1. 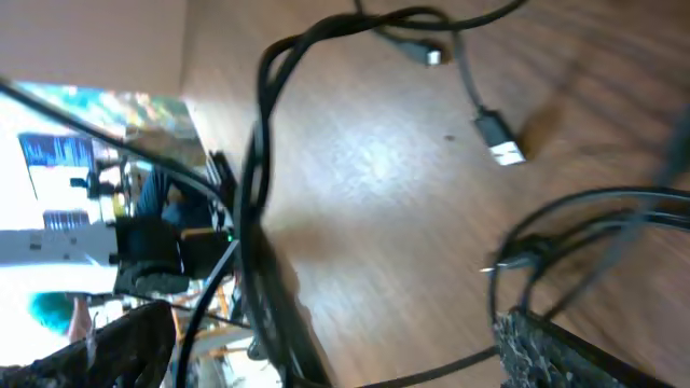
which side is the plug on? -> right
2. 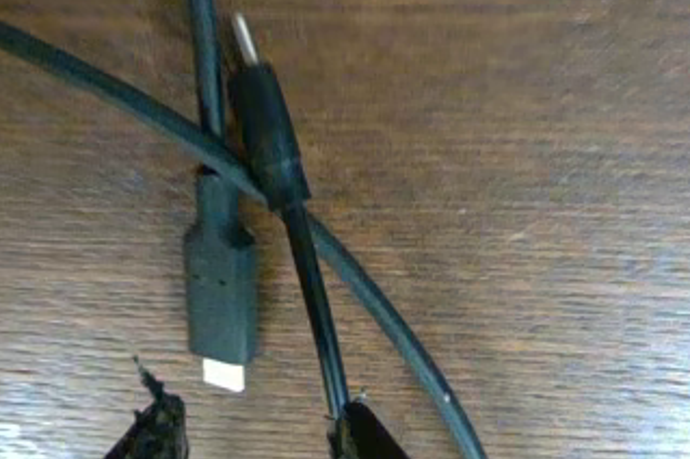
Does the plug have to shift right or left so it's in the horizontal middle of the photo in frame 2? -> right
